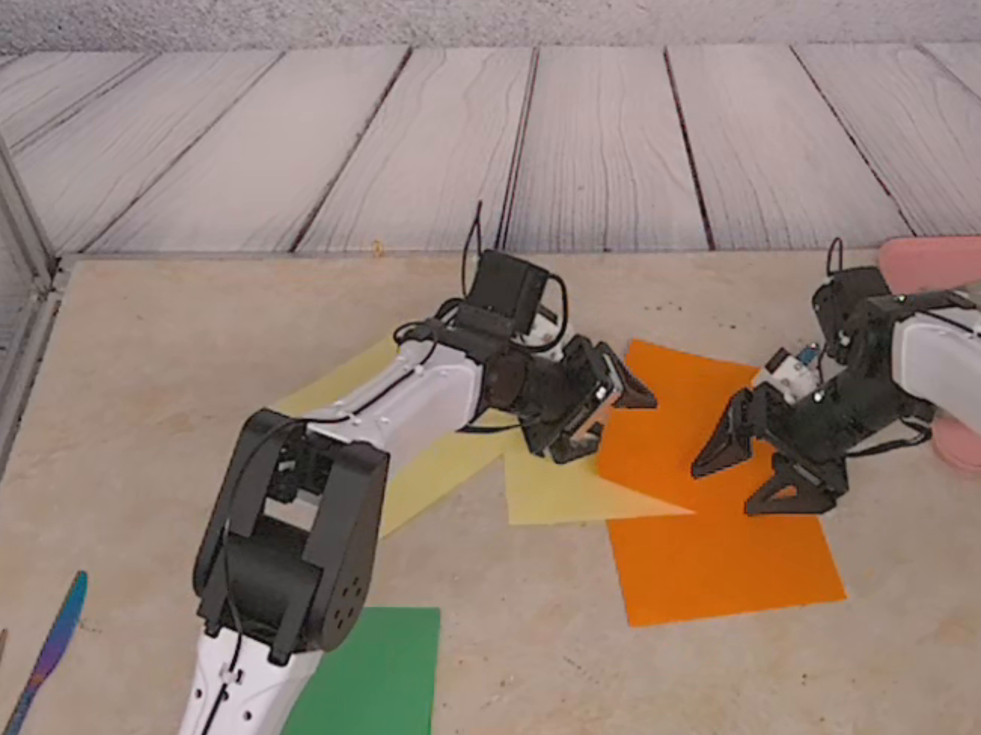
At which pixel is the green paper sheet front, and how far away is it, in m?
(363, 695), 0.708 m
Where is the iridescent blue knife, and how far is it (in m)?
(64, 628), 0.962 m
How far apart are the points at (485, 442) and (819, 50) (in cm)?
49.4
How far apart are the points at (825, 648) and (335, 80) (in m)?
0.690
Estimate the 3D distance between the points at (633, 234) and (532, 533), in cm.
39.5
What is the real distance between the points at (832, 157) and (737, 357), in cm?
23.3
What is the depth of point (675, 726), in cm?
90.6
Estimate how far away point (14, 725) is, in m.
0.904
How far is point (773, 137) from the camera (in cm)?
116.4
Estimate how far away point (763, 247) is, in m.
1.272
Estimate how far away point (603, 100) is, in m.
1.125
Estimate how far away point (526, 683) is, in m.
0.924
